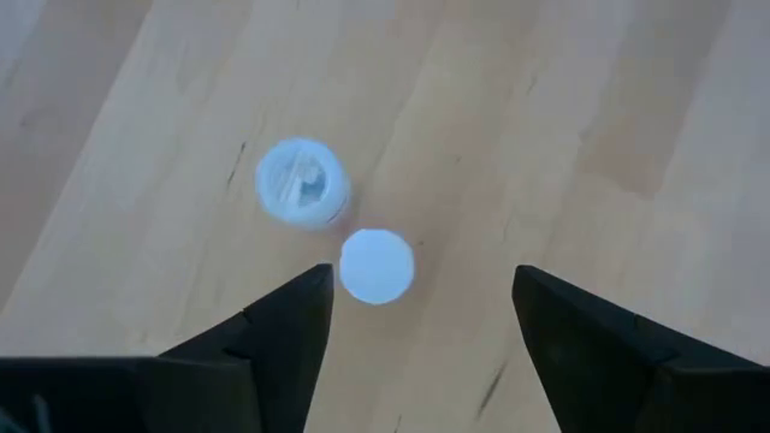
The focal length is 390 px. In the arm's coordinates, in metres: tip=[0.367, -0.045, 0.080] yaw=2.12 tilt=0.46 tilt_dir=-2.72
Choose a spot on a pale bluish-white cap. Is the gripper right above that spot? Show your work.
Pale bluish-white cap: at (378, 257)
Going straight down, the gripper lands at: (412, 282)
Gap right in the picture ≈ -0.012 m
Gap up in the picture ≈ 0.009 m
Picture right, in the arm's axes = (cos(yaw), sin(yaw)) = (cos(2.12), sin(2.12)) = (-0.522, 0.853)
Picture up, in the arm's axes = (-sin(yaw), cos(yaw)) = (-0.853, -0.522)
Move = gap right * picture right + gap up * picture up = -0.012 * (-0.522, 0.853) + 0.009 * (-0.853, -0.522) = (-0.001, -0.015) m
Goal = tip + move = (0.367, -0.045) + (-0.001, -0.015) = (0.366, -0.060) m
Distance to move = sqrt((-0.001)^2 + (-0.015)^2) = 0.015 m
Lined up (within 0.02 m)? 0.015 < 0.02, so yes
